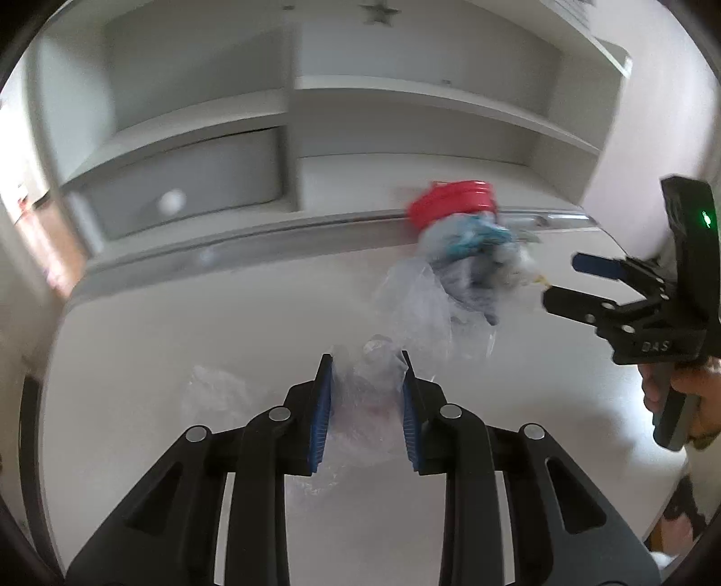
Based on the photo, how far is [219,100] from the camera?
24.3cm

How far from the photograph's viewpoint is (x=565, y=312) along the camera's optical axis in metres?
0.14

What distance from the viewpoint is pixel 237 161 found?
0.22 metres

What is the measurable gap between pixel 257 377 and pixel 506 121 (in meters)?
0.34

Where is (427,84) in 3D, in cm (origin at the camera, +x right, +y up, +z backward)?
(9.4, 29.6, -30.0)

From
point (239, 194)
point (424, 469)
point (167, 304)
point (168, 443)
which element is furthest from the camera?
point (239, 194)

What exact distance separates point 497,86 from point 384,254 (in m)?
0.38

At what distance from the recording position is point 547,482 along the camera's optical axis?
0.139 ft

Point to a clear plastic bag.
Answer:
(361, 406)

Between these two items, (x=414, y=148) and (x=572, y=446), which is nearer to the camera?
(x=572, y=446)

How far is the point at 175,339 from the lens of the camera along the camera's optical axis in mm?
168

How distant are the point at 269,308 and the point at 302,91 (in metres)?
0.18

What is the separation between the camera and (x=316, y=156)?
0.36 meters

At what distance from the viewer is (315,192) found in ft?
0.97

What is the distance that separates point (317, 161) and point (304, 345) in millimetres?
280

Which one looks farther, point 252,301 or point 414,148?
point 414,148

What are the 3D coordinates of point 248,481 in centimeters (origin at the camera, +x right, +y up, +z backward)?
(-2.5, -4.2, -4.8)

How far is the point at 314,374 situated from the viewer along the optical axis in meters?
0.17
